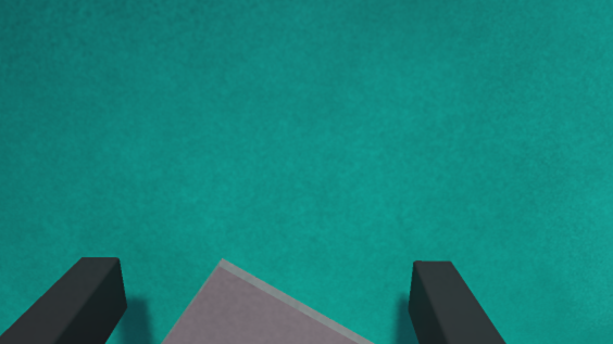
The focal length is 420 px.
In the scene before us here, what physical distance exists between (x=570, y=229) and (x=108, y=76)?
0.421ft

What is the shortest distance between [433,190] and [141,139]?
7.8 cm

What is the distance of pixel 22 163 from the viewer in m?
0.11

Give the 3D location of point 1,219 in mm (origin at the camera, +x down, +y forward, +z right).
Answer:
(13, 118, -86)

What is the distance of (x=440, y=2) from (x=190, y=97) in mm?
63

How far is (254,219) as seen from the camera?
0.12m

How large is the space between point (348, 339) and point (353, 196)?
4.6 cm

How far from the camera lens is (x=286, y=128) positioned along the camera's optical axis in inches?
4.16

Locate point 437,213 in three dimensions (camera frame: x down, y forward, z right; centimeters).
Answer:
(1.1, 11.4, 3.6)

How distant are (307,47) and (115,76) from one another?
0.155 ft

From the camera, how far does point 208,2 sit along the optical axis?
9.5cm

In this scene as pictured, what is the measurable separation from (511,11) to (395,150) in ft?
0.14

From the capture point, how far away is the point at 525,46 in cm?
9.7

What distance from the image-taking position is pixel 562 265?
119 millimetres

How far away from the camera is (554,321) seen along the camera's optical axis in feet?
0.42

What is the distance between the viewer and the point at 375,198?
0.369 feet

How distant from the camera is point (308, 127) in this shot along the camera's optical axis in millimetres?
105

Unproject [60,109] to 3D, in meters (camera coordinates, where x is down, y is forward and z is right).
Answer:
(-0.016, 0.105, -0.062)
